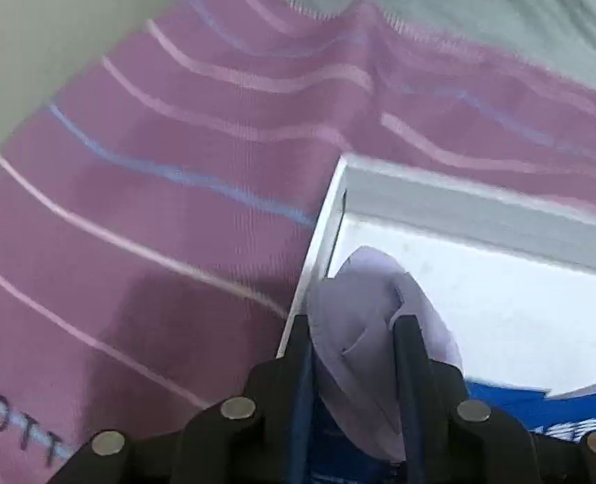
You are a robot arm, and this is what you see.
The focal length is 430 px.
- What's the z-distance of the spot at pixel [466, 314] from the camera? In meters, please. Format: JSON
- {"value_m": 0.159}
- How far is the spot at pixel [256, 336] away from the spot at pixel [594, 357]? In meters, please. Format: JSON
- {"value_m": 0.140}
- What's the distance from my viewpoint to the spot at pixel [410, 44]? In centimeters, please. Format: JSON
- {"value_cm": 26.4}
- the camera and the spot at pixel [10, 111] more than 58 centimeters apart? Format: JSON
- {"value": false}
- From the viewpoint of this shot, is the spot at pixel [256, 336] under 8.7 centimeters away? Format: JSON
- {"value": false}
